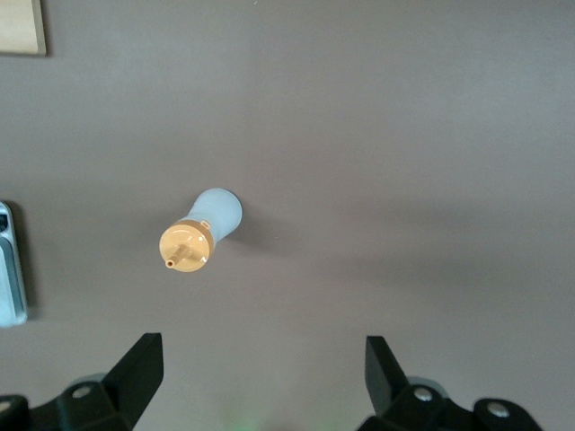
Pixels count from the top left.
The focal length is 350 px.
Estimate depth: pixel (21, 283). 0.538 m or so.
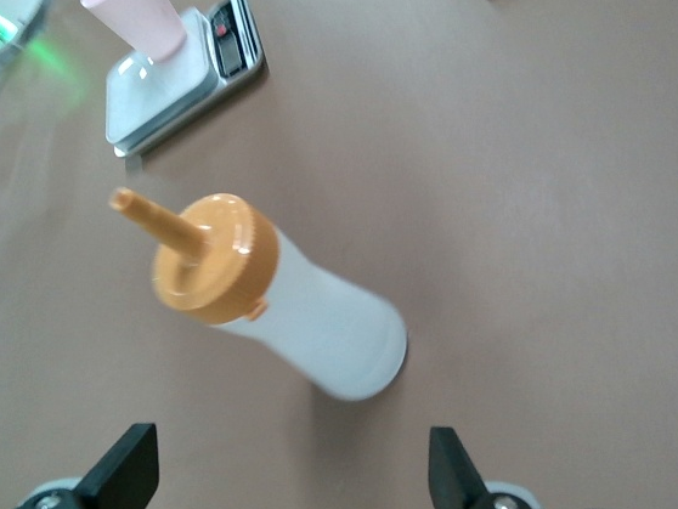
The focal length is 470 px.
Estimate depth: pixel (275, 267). 0.187 m or so.
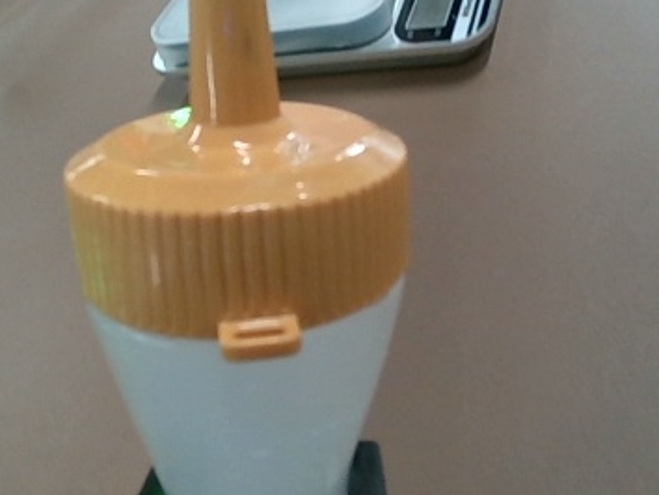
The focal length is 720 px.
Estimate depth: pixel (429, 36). 0.356 m or so.
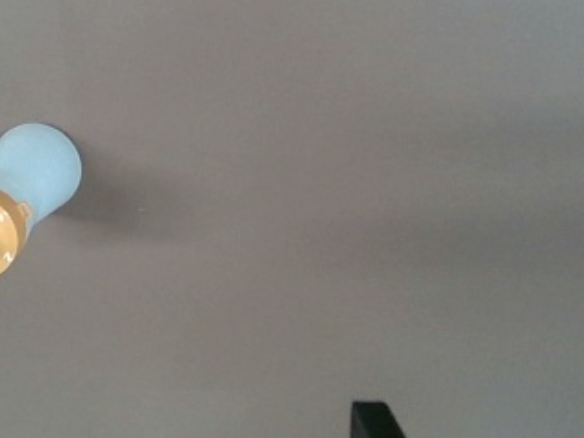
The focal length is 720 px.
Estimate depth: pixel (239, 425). 0.631 m or so.
